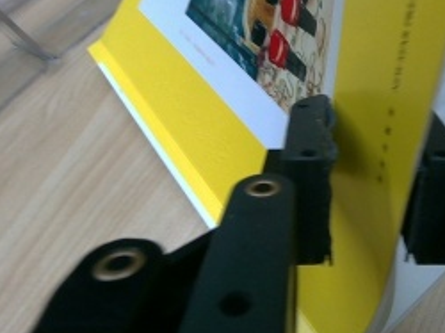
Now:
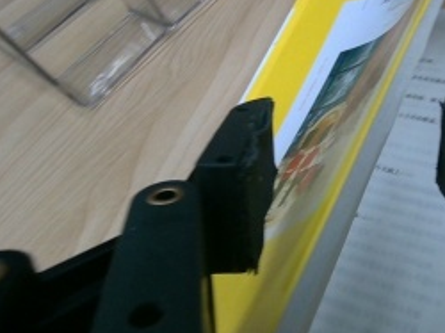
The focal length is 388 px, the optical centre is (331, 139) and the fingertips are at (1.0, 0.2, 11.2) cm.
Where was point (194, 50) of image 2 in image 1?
[77, 87]
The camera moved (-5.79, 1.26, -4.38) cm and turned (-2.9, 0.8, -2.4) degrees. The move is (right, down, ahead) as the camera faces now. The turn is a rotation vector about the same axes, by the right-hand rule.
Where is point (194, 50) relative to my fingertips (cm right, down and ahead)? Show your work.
In image 1: (77, 87)
Lens distortion: small
Corrected for the turn = (77, 87) rotated by (2.9, -0.8, 2.4) degrees = (70, 55)
Disparity in x = 70 − 194 = -124 px
Pixels from centre = 70 − 331 = -261 px
Depth = (focal length × move right − pixels from centre × move ahead) / disparity = (388 × (-5.79) − (-261) × (-4.38)) / (-124) = (-2246.52 − 1143.18) / (-124) = -3389.7 / (-124) = 27.3 cm
Right of the camera = (x − centre x) × depth / focal length = (194 − 331) × 27.3 / 388 = -9.6 cm
Down from the camera = (y − centre y) × depth / focal length = (50 − 139) × 27.3 / 388 = -6.3 cm
From the fingertips = (right, down, depth) − fingertips = (-9.6, -6.3, 27.3) − (1.0, 0.2, 11.2) = (-10.6, -6.5, 16.1) cm
Between the fingers? no
